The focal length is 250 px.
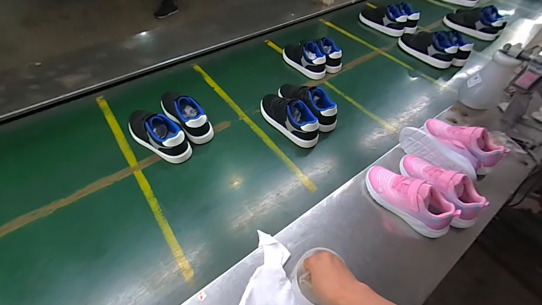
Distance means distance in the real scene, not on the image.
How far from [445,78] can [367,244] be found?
0.818m

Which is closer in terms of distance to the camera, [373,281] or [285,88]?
[373,281]

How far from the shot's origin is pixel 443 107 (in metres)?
0.804

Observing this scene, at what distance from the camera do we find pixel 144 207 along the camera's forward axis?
0.605 meters

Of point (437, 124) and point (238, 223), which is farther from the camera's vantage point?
point (437, 124)

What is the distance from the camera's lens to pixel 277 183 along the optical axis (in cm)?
66.3

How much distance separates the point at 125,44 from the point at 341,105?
0.833m

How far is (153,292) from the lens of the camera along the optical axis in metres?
0.493

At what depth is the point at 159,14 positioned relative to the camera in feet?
7.871

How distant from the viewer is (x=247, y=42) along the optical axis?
1.073 metres

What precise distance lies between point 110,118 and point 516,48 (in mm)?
1176

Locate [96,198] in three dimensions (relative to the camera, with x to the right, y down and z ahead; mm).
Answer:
(-421, 110, 606)

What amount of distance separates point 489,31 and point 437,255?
1.058m

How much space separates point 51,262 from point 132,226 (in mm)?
155

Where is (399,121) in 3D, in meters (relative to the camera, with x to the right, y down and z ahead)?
(0.408, -0.097, 0.794)

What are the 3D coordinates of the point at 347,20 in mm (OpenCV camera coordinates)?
(383, -658, 1253)

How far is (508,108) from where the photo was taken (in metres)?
0.750

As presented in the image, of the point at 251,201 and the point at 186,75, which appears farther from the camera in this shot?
the point at 186,75

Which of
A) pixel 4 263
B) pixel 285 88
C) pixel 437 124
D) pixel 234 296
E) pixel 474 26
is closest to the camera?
pixel 234 296

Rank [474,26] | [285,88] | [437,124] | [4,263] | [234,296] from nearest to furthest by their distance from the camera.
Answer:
[234,296]
[4,263]
[437,124]
[285,88]
[474,26]

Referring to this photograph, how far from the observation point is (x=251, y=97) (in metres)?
0.860

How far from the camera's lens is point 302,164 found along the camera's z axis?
0.708m

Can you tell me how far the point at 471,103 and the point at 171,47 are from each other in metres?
1.105
